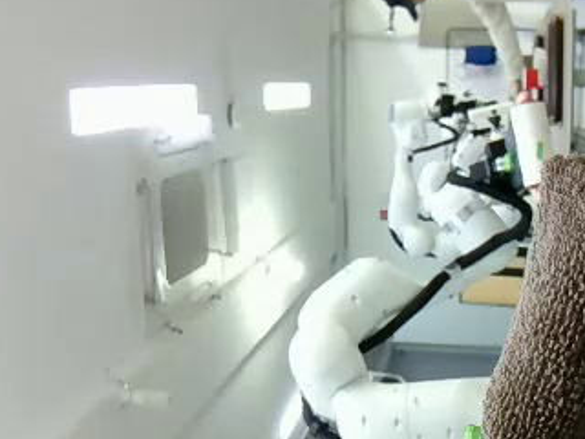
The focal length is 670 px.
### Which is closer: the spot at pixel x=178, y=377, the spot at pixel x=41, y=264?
The spot at pixel x=41, y=264.

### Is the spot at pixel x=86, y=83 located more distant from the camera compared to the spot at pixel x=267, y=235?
No.

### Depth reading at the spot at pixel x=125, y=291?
Roughly 2.84 meters.

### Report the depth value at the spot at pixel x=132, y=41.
Roughly 2.90 meters.

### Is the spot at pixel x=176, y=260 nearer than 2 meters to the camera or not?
No.

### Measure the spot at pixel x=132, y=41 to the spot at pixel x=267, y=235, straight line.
Roughly 1.81 meters.

